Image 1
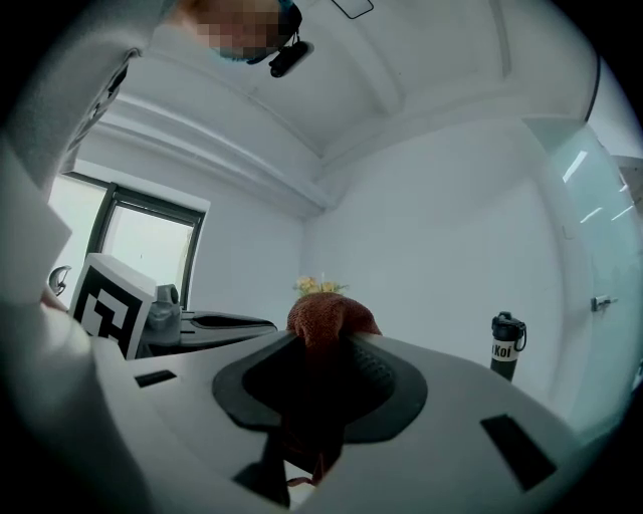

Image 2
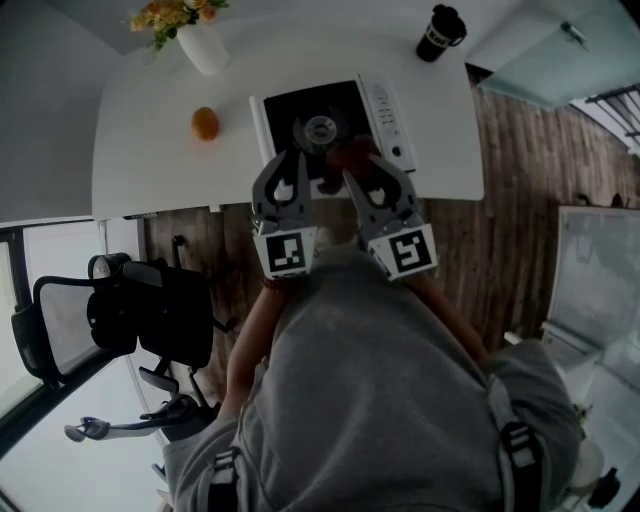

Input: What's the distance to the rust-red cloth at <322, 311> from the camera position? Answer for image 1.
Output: ~10.1 centimeters
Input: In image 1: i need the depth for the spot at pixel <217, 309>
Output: ~106.1 centimeters
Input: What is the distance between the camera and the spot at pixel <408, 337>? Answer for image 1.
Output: ~84.1 centimeters
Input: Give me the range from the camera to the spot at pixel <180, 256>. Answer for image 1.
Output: ~112.1 centimeters
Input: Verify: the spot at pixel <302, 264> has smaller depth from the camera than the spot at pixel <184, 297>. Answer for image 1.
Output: no
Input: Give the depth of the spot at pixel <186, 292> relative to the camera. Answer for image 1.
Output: ~109.5 centimeters
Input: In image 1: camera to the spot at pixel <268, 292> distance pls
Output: ~142.4 centimeters
